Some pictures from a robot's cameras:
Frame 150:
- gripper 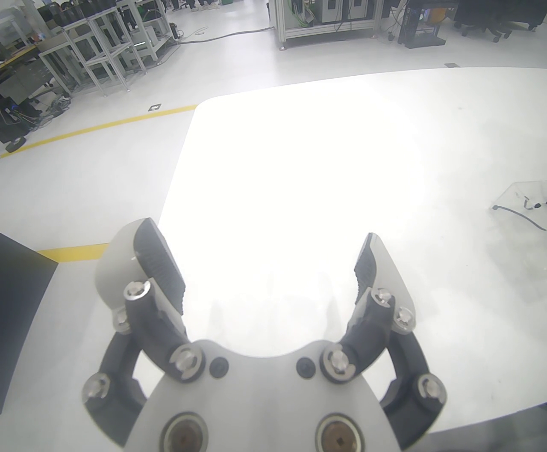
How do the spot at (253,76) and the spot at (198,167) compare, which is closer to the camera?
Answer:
Weighing the spot at (253,76) against the spot at (198,167) for camera distance, the nearer is the spot at (198,167).
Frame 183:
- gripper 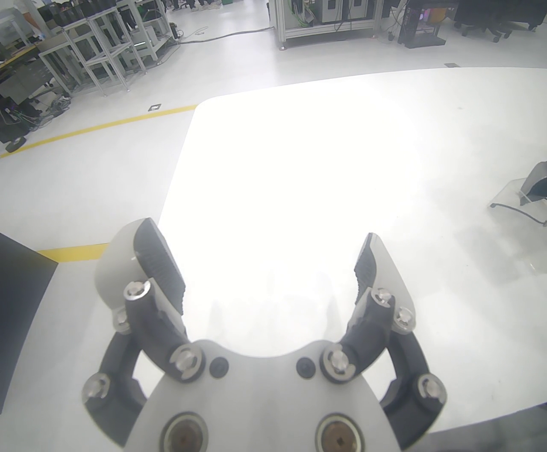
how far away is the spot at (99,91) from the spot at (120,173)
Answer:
The actual distance between the spot at (120,173) and the spot at (99,91) is close to 2.21 m.
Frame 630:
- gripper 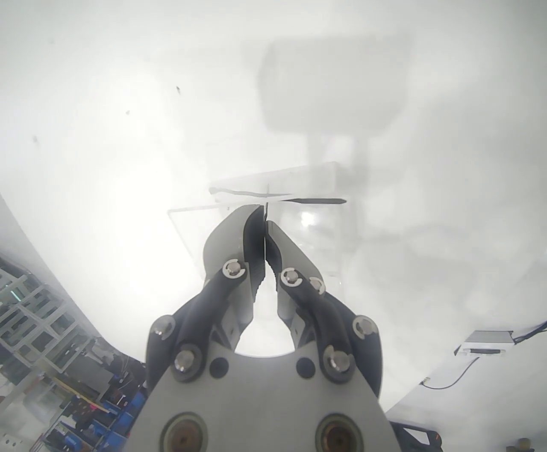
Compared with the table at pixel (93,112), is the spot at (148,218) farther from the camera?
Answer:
Yep.
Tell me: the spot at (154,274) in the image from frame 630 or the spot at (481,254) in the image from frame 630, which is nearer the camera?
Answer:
Of the spot at (154,274) in the image from frame 630 and the spot at (481,254) in the image from frame 630, the camera is closer to the spot at (481,254) in the image from frame 630.
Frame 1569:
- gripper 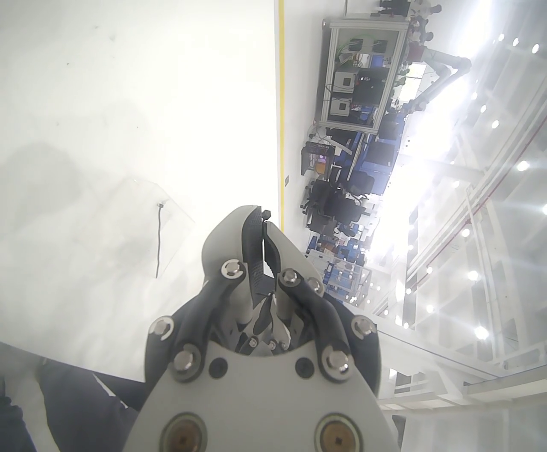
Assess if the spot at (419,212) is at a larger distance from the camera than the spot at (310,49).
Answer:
Yep.
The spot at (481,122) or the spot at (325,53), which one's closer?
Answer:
The nearer to the camera, of the spot at (325,53) and the spot at (481,122), is the spot at (325,53).
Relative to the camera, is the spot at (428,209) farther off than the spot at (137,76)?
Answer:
Yep.
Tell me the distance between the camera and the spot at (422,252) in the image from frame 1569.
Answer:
From the lens, the spot at (422,252) in the image from frame 1569 is about 6.86 m away.
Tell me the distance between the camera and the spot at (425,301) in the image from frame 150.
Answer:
Along the camera's viewing axis, the spot at (425,301) in the image from frame 150 is 0.19 m out.
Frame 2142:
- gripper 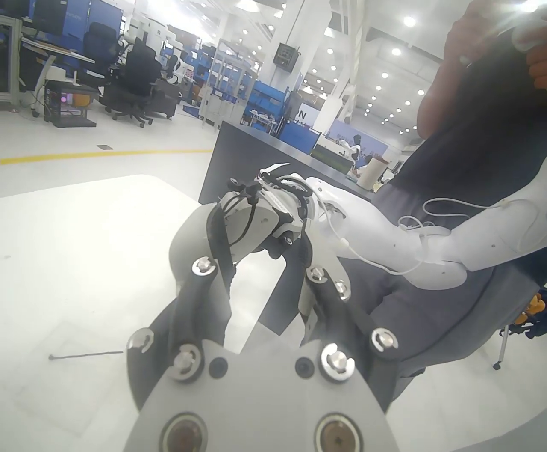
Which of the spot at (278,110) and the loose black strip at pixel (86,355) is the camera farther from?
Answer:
Of the pair the spot at (278,110) and the loose black strip at pixel (86,355), the one farther out is the spot at (278,110).
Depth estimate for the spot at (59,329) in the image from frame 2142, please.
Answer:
As far as I can tell, the spot at (59,329) in the image from frame 2142 is 0.27 m from the camera.
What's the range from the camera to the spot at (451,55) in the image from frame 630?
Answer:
Looking through the camera, the spot at (451,55) in the image from frame 630 is about 0.08 m away.
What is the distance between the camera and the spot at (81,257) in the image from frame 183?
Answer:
The spot at (81,257) in the image from frame 183 sits 1.16 m from the camera.
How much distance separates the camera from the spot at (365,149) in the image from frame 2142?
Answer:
The distance from the camera to the spot at (365,149) in the image from frame 2142 comes out to 6.11 m.
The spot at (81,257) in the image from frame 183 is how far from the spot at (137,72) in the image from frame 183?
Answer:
The estimated distance from the spot at (81,257) in the image from frame 183 to the spot at (137,72) in the image from frame 183 is 3.10 m.
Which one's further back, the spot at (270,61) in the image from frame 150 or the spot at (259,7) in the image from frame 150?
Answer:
Seen from the camera, of the spot at (270,61) in the image from frame 150 and the spot at (259,7) in the image from frame 150 the further one is the spot at (259,7) in the image from frame 150.
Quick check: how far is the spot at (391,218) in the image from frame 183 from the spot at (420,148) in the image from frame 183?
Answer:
The distance of the spot at (391,218) in the image from frame 183 from the spot at (420,148) in the image from frame 183 is about 0.15 m.
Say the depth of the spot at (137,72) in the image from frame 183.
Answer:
The camera is separated from the spot at (137,72) in the image from frame 183 by 2.87 m.
